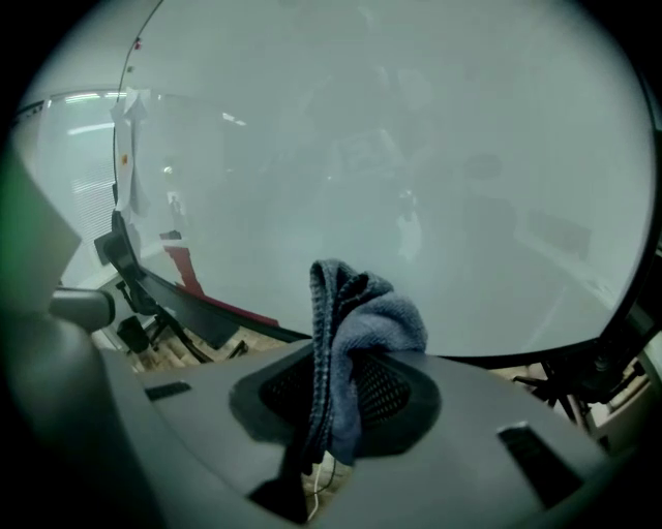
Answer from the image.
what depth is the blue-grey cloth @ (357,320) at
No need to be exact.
9 cm

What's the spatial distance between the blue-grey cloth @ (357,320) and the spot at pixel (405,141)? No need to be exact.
24 cm

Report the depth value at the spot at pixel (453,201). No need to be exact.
18 cm

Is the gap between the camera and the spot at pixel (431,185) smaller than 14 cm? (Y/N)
N

